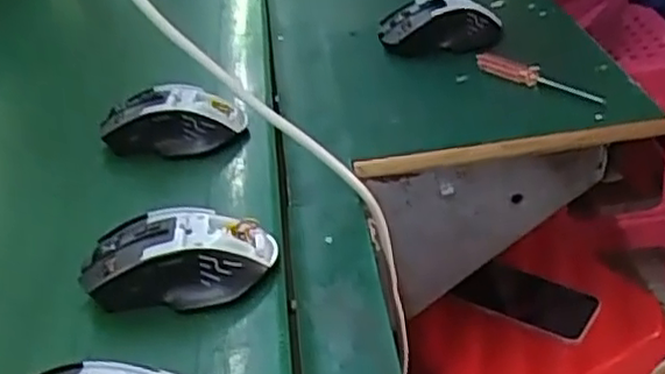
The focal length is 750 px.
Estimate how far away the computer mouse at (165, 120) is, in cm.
60.2
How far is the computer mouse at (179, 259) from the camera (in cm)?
45.7
